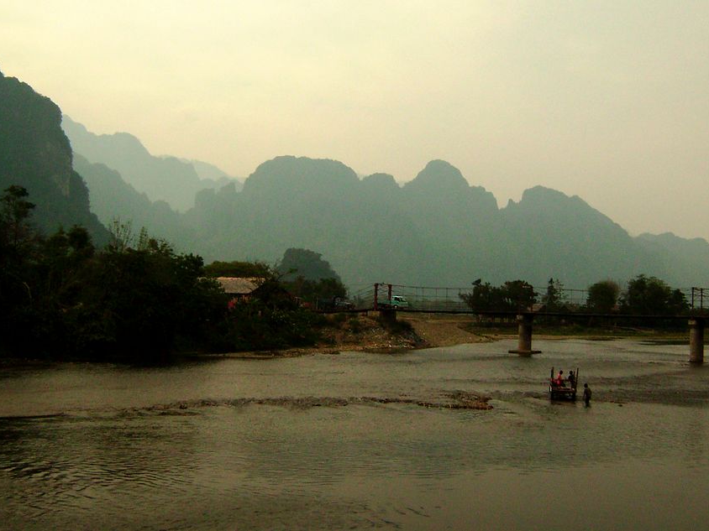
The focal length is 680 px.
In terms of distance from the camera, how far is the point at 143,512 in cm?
1419

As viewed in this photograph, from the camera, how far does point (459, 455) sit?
20120mm

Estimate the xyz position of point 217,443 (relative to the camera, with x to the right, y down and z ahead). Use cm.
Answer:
(-420, 545, 2073)

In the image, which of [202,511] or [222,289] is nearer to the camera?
[202,511]

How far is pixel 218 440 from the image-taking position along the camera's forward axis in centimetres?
2109

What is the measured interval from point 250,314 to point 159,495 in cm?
4531

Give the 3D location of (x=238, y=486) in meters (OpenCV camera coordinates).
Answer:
(-2.81, 5.33, 16.36)

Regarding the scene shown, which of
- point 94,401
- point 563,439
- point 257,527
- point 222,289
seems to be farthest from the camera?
point 222,289

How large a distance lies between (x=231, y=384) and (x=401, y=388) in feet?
28.3

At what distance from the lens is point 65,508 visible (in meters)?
14.2

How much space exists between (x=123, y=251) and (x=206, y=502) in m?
41.6

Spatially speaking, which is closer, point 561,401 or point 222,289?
point 561,401

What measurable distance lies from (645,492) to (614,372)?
106ft

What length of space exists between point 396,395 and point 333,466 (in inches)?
546

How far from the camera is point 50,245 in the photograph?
5287 cm

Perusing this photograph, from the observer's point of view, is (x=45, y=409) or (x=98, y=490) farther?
(x=45, y=409)

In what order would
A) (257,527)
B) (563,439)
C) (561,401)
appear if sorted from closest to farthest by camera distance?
(257,527) → (563,439) → (561,401)

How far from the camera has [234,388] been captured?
32.8 metres

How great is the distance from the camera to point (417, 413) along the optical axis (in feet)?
90.0

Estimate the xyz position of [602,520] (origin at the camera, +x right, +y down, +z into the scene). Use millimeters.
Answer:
(5512, 5674, 15012)

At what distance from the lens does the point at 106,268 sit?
5156 centimetres

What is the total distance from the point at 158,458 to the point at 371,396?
1415 centimetres

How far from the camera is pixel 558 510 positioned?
15.6m
